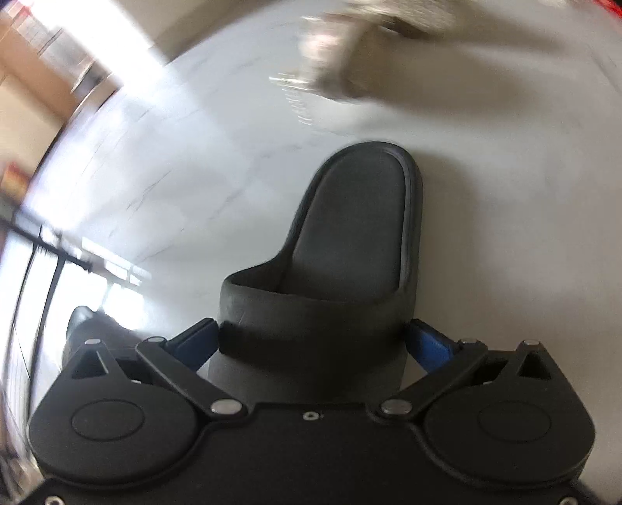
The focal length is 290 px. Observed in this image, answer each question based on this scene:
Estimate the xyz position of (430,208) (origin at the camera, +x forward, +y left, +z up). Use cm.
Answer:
(19.7, -8.6, 3.4)

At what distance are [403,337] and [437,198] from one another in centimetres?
12.0

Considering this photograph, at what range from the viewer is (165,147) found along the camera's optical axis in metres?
0.40

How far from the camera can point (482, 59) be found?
0.24 metres

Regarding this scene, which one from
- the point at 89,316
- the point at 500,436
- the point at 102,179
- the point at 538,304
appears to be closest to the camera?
the point at 500,436

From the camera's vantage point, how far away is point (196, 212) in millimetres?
294

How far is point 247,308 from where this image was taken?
123 mm

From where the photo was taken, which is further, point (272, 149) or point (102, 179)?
point (102, 179)

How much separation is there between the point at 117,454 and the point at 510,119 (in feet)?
1.04

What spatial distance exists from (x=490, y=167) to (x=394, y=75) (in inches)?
6.51

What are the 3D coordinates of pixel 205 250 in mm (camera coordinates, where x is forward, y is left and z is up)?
(265, 102, 4)

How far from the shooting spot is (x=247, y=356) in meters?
0.12

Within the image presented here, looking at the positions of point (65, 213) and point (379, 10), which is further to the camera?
point (65, 213)

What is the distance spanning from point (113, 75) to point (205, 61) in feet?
2.30

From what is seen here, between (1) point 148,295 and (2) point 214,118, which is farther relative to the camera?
(2) point 214,118

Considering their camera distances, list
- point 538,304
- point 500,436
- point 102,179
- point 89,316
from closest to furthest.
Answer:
1. point 500,436
2. point 538,304
3. point 89,316
4. point 102,179

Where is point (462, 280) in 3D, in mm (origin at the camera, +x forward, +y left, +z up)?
(172, -99, -17)

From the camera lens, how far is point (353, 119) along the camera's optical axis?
10.41 inches

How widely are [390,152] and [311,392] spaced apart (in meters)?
0.17

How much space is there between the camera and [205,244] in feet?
0.88

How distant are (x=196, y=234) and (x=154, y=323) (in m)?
0.10

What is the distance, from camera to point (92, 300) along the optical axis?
319 mm

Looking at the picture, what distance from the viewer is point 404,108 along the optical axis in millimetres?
248
